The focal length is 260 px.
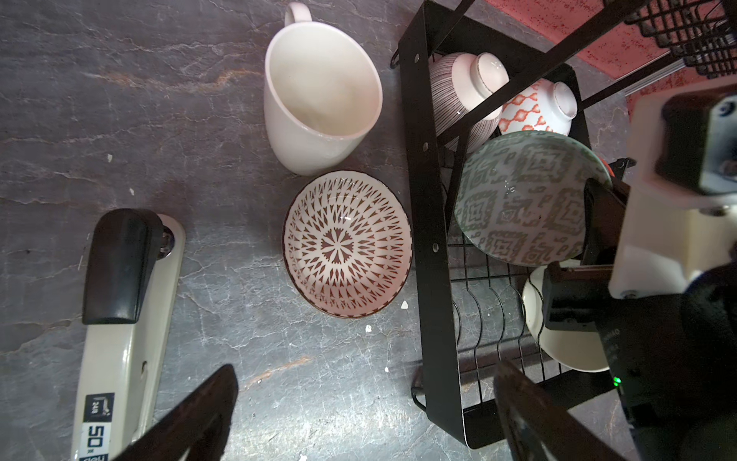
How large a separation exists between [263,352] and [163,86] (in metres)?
0.235

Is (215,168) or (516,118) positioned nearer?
(215,168)

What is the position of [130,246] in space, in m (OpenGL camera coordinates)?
(-0.140, -0.010, -0.154)

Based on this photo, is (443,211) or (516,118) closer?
(443,211)

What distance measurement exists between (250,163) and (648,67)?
47.0cm

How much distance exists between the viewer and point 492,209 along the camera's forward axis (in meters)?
0.278

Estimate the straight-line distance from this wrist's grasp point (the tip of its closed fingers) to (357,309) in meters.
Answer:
0.118

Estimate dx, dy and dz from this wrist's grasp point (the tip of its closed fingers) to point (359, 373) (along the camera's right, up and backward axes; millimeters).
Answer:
(-5, -83, -161)

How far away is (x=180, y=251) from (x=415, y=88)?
0.874ft

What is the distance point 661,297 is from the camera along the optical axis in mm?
130

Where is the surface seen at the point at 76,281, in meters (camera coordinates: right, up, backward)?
(-0.208, -0.035, -0.186)

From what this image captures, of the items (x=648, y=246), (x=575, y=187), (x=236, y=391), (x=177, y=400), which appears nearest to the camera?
(x=236, y=391)

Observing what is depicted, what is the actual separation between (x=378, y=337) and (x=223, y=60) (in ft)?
0.984

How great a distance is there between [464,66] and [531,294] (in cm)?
27.8

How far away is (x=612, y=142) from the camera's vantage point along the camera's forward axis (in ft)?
1.783

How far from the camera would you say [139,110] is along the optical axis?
218 millimetres

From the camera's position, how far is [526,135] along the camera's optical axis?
0.211 m

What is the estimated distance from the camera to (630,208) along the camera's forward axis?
12.2cm

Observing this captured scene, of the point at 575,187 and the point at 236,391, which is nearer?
the point at 236,391

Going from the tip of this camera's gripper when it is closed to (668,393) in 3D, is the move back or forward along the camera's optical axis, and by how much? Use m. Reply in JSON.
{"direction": "forward", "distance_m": 0.020}

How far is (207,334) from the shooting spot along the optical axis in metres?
0.211

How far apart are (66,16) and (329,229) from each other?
0.264m

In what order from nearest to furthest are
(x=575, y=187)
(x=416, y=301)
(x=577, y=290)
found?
(x=577, y=290) < (x=575, y=187) < (x=416, y=301)

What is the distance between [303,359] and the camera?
0.237m

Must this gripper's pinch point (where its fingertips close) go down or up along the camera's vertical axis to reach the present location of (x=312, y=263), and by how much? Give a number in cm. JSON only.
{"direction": "up", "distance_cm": 2.2}

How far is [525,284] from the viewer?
0.345 metres

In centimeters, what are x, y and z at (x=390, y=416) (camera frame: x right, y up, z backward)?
(2.5, -17.6, -26.0)
